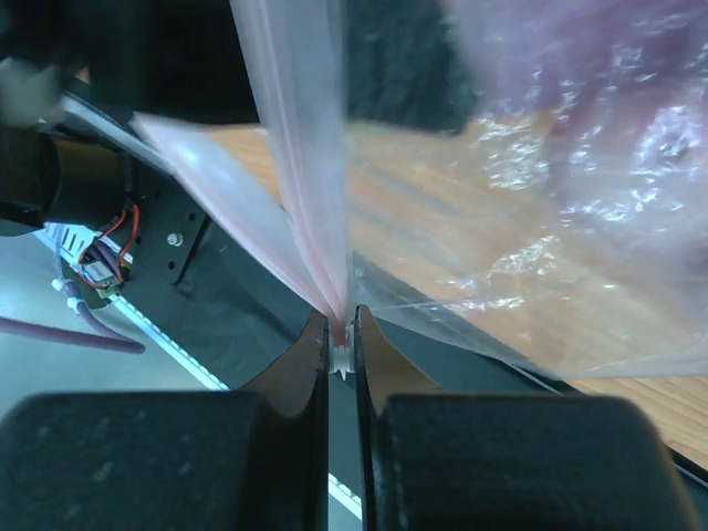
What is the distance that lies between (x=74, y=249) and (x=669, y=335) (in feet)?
1.434

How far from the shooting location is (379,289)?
0.263 meters

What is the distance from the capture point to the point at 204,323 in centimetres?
31.4

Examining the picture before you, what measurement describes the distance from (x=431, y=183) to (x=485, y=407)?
0.778 ft

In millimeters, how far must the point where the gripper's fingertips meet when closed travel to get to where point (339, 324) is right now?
22

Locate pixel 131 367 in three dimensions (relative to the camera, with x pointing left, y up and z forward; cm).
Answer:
(17.8, -8.5, 34.7)

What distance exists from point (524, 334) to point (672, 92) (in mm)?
143

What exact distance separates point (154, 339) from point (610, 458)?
0.353 meters

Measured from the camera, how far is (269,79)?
0.313 feet

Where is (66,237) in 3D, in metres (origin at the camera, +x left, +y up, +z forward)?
(0.255, 0.024, 0.383)

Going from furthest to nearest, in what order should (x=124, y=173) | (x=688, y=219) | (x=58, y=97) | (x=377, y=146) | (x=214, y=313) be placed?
(x=124, y=173) > (x=214, y=313) > (x=377, y=146) > (x=688, y=219) > (x=58, y=97)

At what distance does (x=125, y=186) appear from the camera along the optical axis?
330mm

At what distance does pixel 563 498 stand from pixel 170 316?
33.5 centimetres

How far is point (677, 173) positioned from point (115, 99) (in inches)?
9.81

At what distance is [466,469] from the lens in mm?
30

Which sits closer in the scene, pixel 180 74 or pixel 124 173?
pixel 180 74

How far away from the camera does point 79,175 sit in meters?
0.294

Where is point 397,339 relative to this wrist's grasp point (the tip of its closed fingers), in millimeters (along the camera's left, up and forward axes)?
(-30, -25, 106)

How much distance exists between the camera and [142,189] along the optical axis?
1.110ft

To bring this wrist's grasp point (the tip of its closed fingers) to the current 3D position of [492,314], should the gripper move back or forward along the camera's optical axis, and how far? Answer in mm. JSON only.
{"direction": "forward", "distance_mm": 89}

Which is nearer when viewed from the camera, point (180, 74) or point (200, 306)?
point (180, 74)

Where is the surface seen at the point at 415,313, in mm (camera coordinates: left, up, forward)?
(-39, -30, 254)

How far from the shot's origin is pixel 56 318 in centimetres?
38.8

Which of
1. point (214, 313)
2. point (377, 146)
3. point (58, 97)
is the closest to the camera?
point (58, 97)

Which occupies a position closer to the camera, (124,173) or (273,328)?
(273,328)

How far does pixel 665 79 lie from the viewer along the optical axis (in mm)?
215

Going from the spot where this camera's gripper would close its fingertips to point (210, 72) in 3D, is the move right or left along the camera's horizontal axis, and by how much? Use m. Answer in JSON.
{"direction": "left", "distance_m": 0.026}
